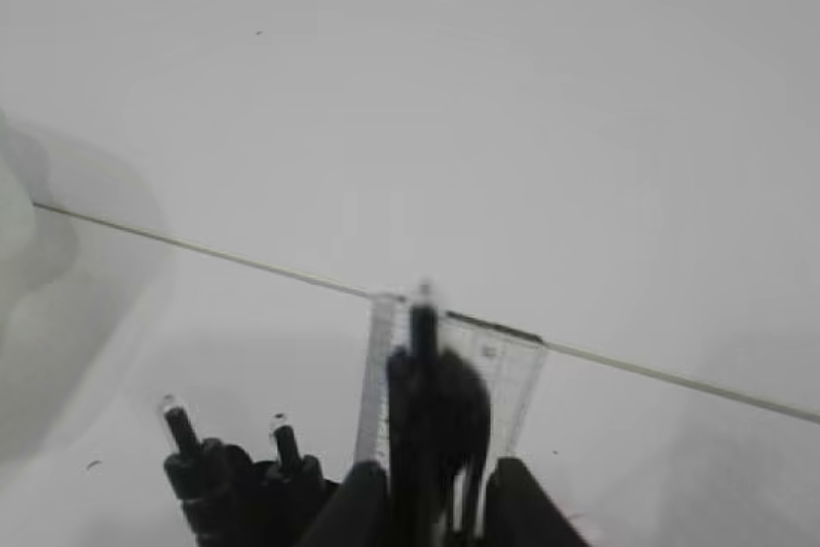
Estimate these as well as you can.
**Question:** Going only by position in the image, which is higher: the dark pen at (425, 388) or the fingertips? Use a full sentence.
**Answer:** In the image, the dark pen at (425, 388) appears higher than the fingertips.

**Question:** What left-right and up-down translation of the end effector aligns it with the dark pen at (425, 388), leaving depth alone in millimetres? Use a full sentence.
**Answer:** Relative to where the gripper currently aims, the dark pen at (425, 388) lies 1 millimeter left and 20 millimeters up.

